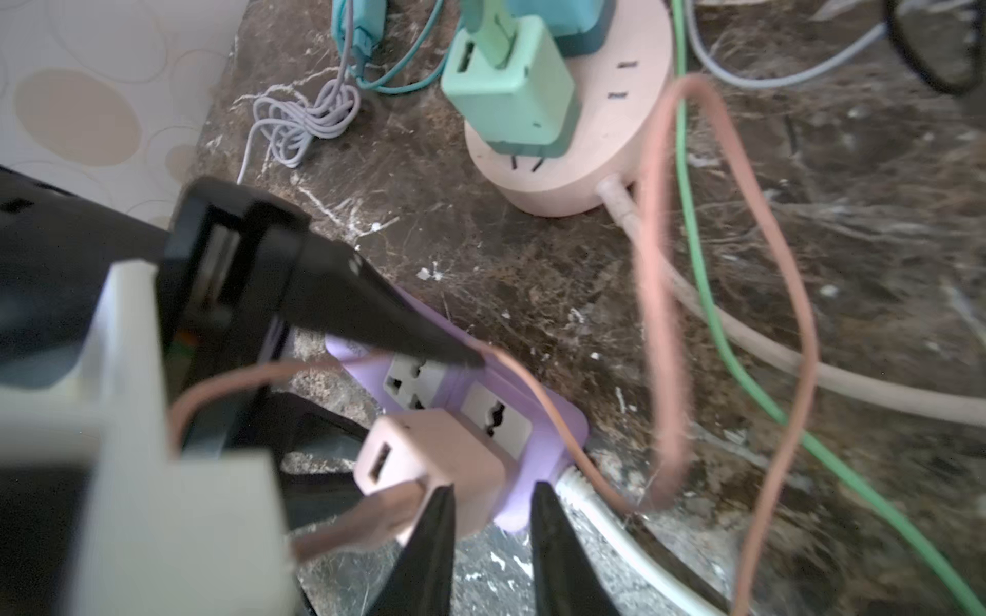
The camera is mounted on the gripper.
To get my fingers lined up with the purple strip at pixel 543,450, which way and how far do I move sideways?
That's 2.1 cm right.
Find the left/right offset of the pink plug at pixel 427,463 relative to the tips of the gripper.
1.9 cm left, approximately.
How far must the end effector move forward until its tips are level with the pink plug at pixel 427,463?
Looks like 1.4 cm.
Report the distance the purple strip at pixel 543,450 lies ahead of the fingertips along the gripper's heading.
Roughly 3.4 cm.
